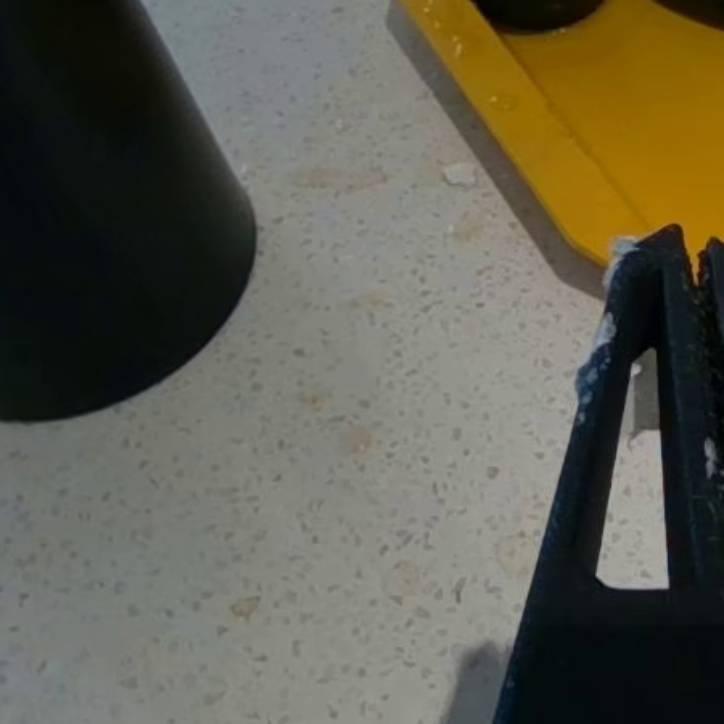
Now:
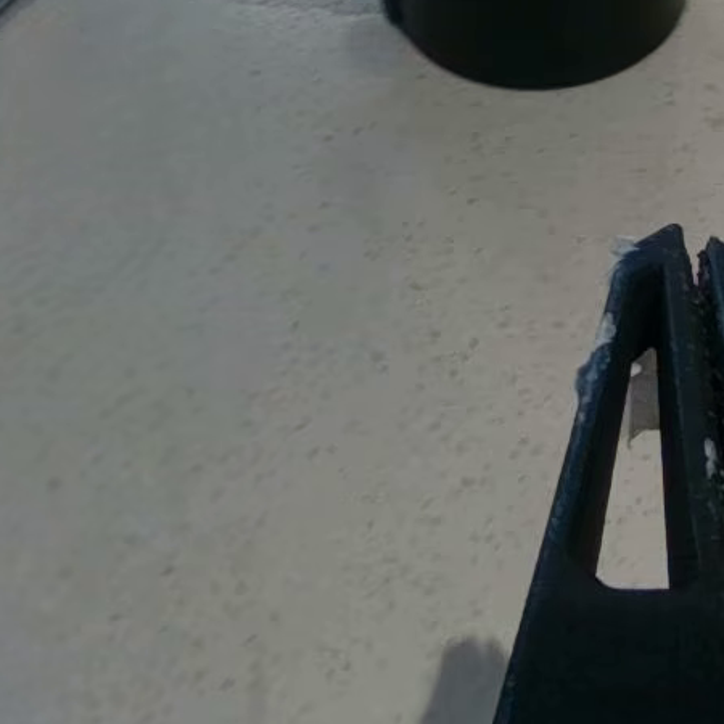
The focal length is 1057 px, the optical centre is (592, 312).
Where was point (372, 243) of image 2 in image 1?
out of view
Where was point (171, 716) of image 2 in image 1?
out of view
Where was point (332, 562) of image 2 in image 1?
out of view
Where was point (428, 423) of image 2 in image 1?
out of view
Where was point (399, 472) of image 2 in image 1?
out of view
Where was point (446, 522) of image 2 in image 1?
out of view
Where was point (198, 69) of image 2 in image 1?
out of view
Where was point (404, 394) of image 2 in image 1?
out of view
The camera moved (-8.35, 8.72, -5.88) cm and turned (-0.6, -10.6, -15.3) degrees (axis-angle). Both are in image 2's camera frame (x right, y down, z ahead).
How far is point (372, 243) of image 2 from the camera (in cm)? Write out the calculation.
Same point in image 1: out of view, so can't triangulate
Estimated depth ≈ 40.1 cm
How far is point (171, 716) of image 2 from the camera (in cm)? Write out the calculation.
Same point in image 1: out of view, so can't triangulate
Estimated depth ≈ 30.1 cm
